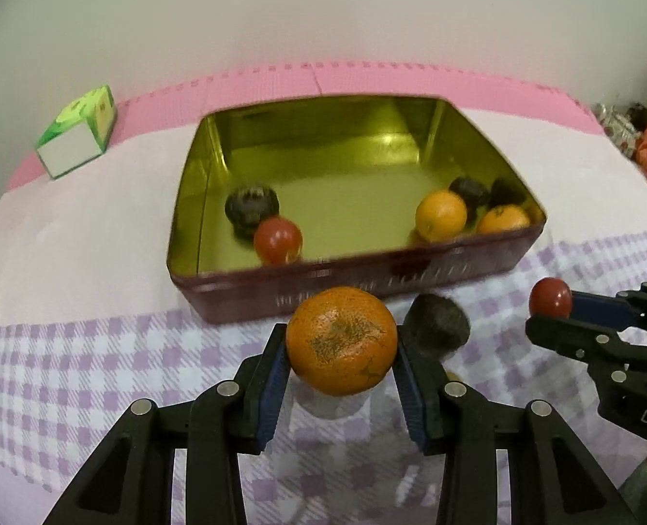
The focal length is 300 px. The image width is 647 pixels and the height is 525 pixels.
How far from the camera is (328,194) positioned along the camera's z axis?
9.17 inches

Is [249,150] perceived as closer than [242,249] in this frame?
No

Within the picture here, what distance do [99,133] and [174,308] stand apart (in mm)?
288

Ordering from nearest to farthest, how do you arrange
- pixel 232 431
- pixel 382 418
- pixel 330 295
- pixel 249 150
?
1. pixel 232 431
2. pixel 330 295
3. pixel 382 418
4. pixel 249 150

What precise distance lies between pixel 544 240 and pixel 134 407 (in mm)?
287

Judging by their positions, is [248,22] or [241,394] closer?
[241,394]

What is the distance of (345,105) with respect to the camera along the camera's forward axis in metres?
0.249

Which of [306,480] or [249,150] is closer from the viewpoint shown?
[306,480]

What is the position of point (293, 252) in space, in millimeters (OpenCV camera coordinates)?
(-18, -6, 180)

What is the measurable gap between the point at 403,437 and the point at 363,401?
3.0 centimetres

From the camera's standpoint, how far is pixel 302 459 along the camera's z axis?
0.129m

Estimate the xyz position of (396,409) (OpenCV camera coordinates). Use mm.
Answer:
(38, 79, 144)

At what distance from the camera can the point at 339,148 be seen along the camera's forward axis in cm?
26.9

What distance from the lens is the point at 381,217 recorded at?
0.720 feet

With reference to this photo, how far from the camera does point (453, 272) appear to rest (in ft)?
0.568

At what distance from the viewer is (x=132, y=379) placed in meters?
0.148

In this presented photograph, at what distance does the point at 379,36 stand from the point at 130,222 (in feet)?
1.488

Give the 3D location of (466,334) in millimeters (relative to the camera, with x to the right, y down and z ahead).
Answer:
(75, 38, 142)

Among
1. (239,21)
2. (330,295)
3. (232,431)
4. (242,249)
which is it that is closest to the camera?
(232,431)

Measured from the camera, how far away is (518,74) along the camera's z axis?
0.435 m

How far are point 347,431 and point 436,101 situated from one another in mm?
289

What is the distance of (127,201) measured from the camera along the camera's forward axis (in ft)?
0.772

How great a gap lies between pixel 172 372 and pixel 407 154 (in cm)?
26.5
